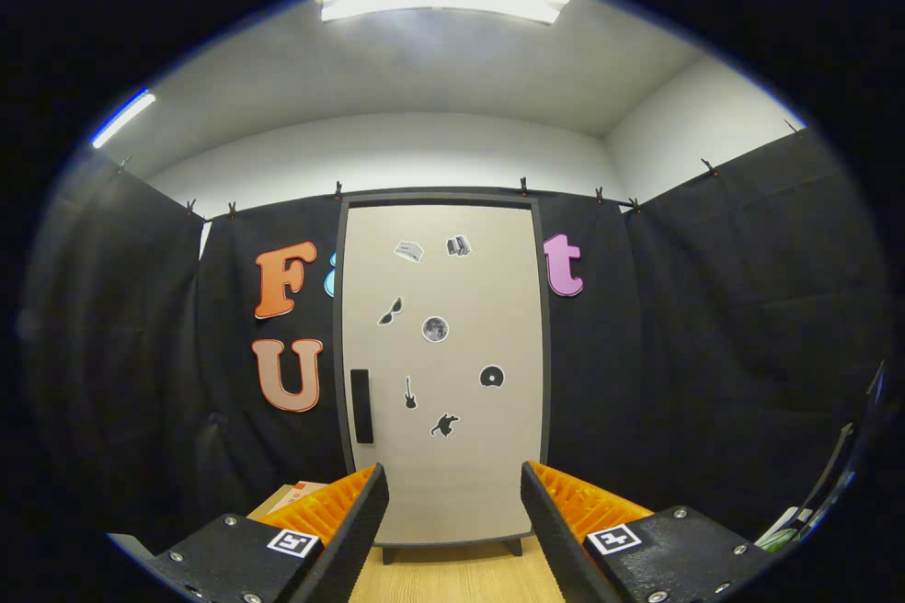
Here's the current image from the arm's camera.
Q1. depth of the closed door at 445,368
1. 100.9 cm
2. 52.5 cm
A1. 2. 52.5 cm

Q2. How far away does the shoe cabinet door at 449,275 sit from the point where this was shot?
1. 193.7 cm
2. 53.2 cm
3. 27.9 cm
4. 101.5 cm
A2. 2. 53.2 cm

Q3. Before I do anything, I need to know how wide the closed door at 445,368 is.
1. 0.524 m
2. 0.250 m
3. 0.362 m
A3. 3. 0.362 m

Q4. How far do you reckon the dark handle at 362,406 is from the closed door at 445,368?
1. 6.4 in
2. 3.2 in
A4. 1. 6.4 in

